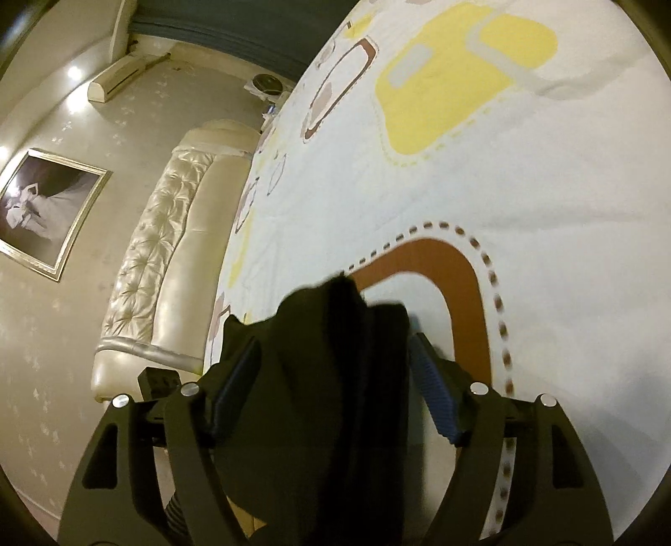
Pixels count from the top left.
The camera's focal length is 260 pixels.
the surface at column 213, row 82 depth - 80.0 in.
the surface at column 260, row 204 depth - 28.4 in.
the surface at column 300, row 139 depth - 20.7 in.
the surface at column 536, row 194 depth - 3.4 in.
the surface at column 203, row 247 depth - 44.9 in.
